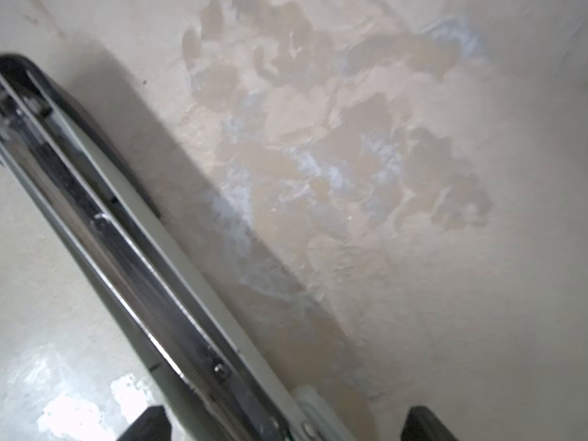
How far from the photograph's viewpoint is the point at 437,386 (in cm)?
11.4

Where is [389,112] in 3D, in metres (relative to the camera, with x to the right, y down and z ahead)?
(0.034, -0.036, 0.128)

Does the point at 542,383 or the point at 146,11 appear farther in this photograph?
the point at 146,11

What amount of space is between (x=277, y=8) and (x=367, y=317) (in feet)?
0.370

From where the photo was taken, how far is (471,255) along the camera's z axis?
4.70 inches

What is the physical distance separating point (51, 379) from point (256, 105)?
11.8cm

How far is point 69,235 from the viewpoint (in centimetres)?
10.0

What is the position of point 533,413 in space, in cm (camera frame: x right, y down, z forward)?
(7.8, 5.9, 11.2)

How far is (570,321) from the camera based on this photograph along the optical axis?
11.5 cm

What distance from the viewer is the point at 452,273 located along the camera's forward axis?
0.390 ft

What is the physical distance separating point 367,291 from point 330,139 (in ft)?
0.173

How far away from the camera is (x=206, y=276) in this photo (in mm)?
121

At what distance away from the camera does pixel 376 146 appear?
0.126 metres

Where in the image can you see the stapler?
(120, 252)

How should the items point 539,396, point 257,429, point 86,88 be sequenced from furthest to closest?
point 86,88, point 539,396, point 257,429

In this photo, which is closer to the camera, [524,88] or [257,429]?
[257,429]

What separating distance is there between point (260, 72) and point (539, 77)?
3.98 inches

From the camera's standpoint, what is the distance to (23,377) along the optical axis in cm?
11.8
